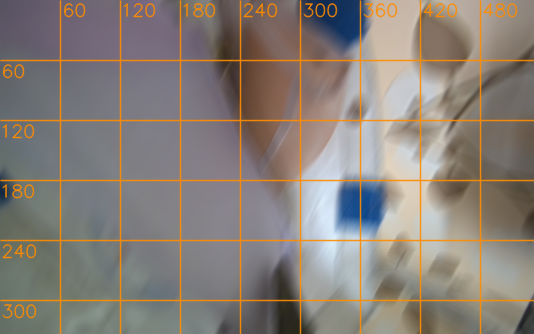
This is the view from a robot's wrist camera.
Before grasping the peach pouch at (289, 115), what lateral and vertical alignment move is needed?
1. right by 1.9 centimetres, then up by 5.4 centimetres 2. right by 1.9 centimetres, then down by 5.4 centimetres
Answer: 1
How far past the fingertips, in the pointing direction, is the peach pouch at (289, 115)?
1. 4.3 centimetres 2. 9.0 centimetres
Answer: 2
